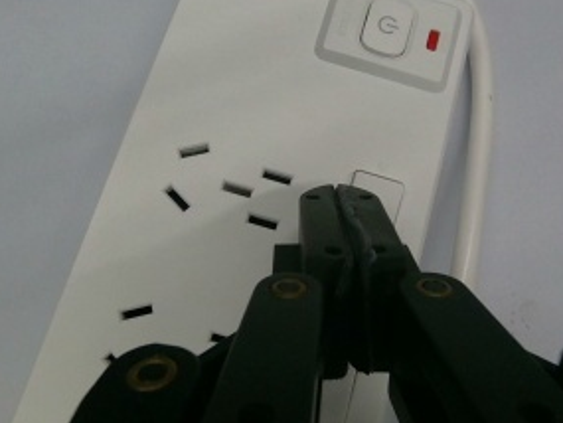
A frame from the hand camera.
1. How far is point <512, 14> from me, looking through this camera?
About 15.0 cm.
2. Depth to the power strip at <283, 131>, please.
About 11.6 cm.
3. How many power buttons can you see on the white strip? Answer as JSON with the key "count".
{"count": 1}
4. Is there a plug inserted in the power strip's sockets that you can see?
No, I can't see a plug in any of the visible sockets.
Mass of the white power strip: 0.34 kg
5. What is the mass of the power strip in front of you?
The power strip has a mass of 0.34 kg.
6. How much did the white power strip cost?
I can't tell its price from the photo.
